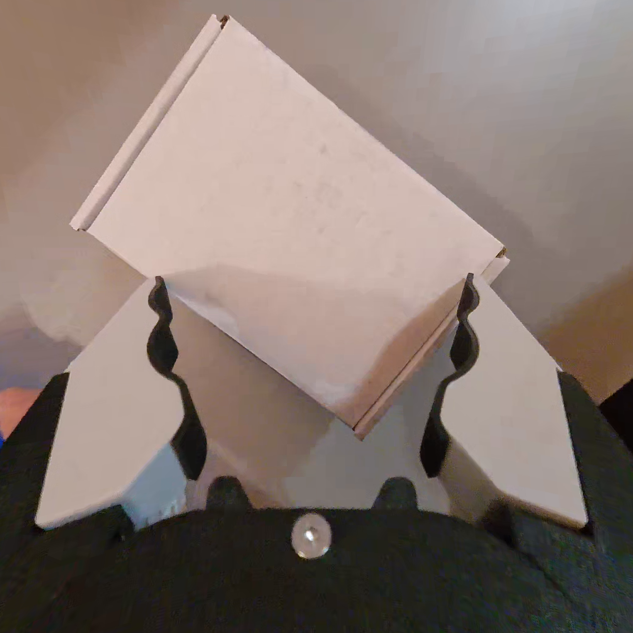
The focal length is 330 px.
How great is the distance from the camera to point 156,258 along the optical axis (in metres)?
0.143

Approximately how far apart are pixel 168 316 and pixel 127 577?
0.277 ft

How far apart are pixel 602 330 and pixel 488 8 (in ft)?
0.631

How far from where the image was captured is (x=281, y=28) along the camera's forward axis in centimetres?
17.7

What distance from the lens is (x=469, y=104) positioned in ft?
0.598

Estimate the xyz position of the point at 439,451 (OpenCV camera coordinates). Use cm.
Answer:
(2.7, 2.9, 7.4)

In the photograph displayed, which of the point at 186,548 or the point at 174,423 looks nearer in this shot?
the point at 186,548

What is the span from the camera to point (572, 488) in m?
0.061

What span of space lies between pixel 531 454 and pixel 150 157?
6.35 inches

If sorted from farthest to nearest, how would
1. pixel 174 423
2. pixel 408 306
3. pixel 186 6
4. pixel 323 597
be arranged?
pixel 186 6 > pixel 408 306 > pixel 174 423 > pixel 323 597

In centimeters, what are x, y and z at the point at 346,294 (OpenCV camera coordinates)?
(1.3, -1.0, 14.4)

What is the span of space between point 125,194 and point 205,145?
3.9 cm

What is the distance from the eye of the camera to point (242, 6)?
175mm

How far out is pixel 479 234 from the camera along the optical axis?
0.464 ft

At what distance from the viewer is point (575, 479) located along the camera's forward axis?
62 millimetres

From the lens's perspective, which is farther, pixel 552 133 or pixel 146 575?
pixel 552 133

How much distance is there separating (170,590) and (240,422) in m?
0.169

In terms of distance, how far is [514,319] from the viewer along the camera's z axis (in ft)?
0.341

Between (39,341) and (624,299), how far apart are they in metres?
0.351

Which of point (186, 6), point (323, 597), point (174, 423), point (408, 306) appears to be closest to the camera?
point (323, 597)

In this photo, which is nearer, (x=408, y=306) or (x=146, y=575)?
(x=146, y=575)

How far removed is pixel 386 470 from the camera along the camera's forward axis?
0.704 ft

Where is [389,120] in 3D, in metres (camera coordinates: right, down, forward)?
(0.041, -0.110, 0.184)
